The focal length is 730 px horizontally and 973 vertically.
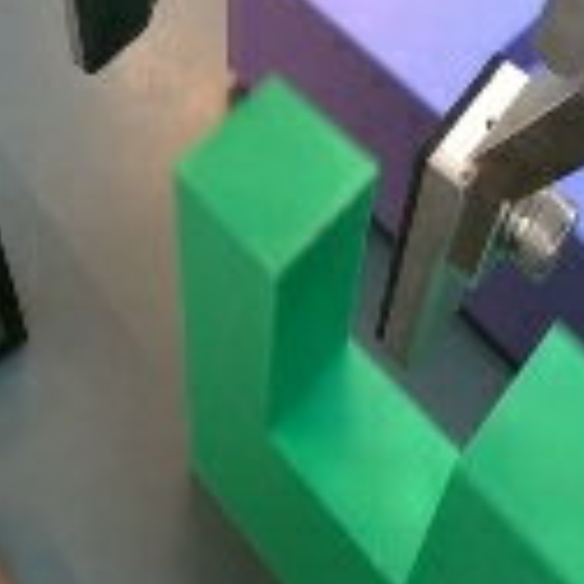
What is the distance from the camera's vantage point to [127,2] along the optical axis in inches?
5.82

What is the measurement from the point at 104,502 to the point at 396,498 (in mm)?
96

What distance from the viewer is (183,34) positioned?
0.320 meters

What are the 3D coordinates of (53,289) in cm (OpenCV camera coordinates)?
(-8.6, -0.1, 25.2)

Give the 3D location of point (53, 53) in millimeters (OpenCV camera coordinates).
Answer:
(-105, -79, 310)

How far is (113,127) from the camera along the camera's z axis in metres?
0.291

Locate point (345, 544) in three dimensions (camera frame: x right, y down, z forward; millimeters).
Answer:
(12, 43, 165)

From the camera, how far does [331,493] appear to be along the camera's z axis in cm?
16.5

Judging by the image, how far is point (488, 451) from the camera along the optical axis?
0.121 meters

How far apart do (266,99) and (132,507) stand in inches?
4.30

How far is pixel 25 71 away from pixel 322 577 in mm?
213

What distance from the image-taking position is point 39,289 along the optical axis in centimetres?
25.1

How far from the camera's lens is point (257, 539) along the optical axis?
0.209 meters

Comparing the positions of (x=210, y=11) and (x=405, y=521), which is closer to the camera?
(x=405, y=521)

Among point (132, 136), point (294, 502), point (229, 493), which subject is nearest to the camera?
point (294, 502)

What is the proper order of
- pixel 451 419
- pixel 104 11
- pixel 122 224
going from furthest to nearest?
pixel 122 224, pixel 451 419, pixel 104 11

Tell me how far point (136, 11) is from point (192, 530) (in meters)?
0.118

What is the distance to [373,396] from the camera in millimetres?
178

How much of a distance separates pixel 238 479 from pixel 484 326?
100mm

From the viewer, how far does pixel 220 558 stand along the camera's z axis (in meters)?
0.212

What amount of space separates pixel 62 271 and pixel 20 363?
0.105ft

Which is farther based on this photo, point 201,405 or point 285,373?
point 201,405

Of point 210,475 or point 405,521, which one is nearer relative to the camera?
point 405,521
